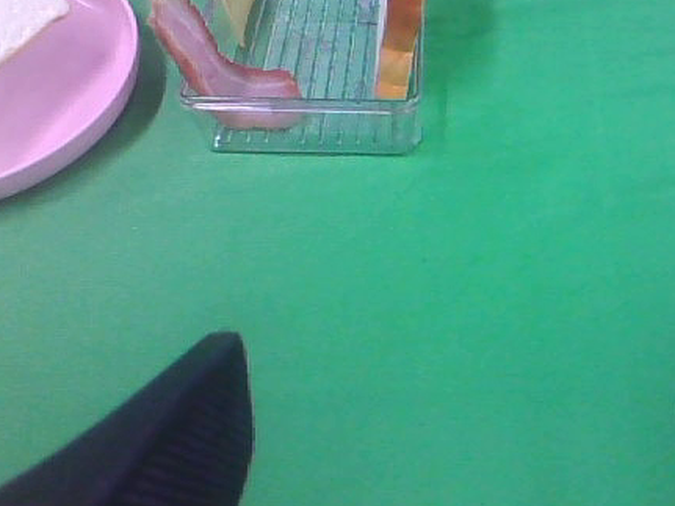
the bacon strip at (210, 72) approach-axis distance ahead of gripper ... 341 millimeters
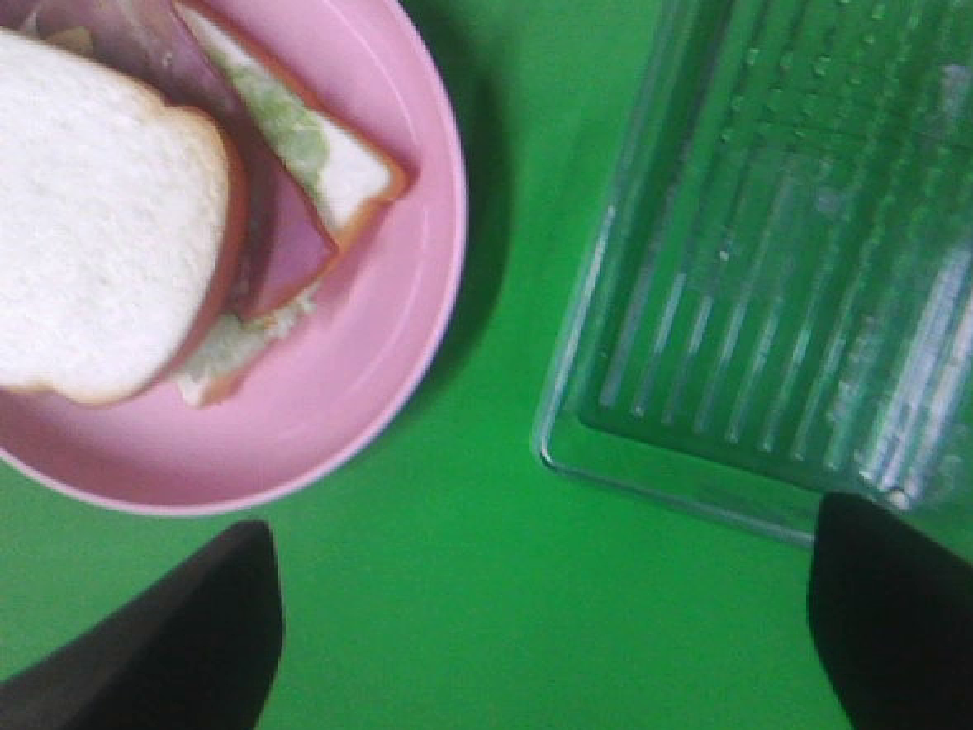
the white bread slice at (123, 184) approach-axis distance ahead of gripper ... 156 millimeters
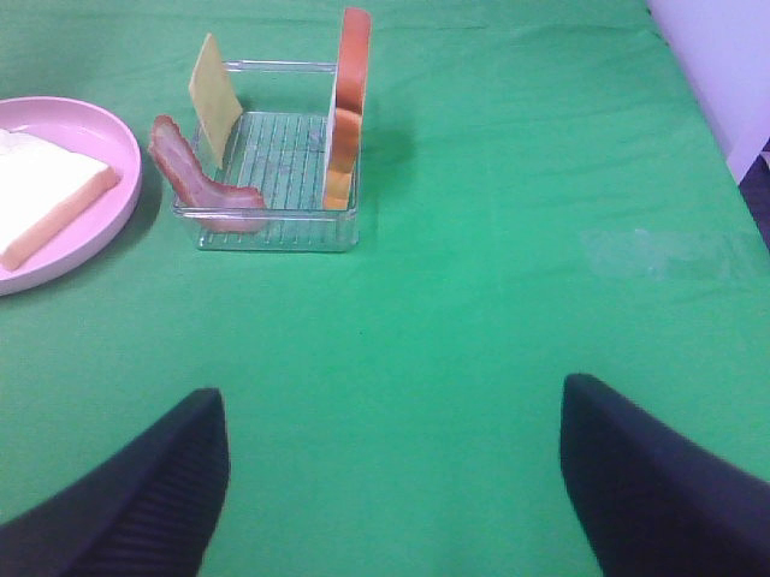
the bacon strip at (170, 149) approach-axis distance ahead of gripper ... 328 millimeters
